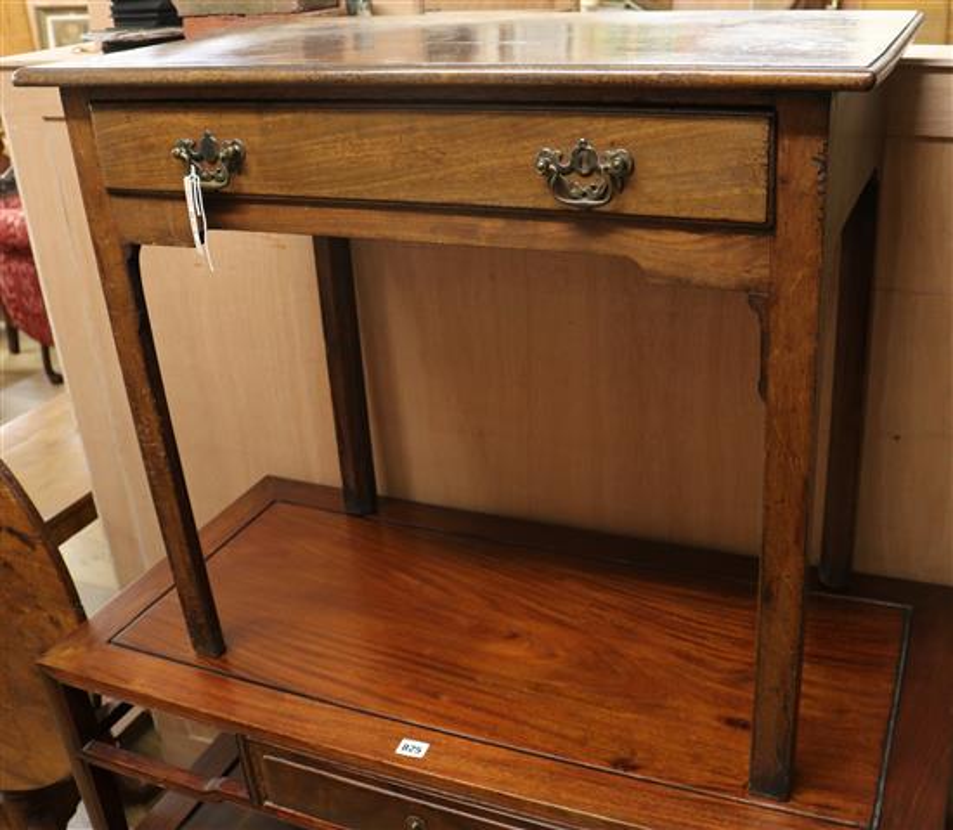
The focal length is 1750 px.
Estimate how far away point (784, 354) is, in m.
1.565
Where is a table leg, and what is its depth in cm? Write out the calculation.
Position in the image: (790, 440)
Edge pixels: (770, 794), (806, 97)
Size in the image = √((806 - 770)² + (794 - 97)²) = 698 px
True size ≈ 63.3 cm
Distance from the camera = focal length × true size / size in the image = 1750 × 63.3 / 698 = 158.7 cm
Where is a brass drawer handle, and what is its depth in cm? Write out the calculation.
Position in the image: (584, 168)
Edge pixels: (536, 170), (631, 174)
Size in the image = √((631 - 536)² + (174 - 170)²) = 95 px
True size ≈ 8.6 cm
Distance from the camera = focal length × true size / size in the image = 1750 × 8.6 / 95 = 158.4 cm
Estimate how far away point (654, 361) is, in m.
2.158
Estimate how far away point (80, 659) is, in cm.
213.1
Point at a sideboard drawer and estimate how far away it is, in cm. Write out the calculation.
Position in the image: (456, 156)
Edge pixels: (97, 141), (768, 167)
Size in the image = √((768 - 97)² + (167 - 141)²) = 672 px
True size ≈ 62.9 cm
Distance from the camera = focal length × true size / size in the image = 1750 × 62.9 / 672 = 163.8 cm
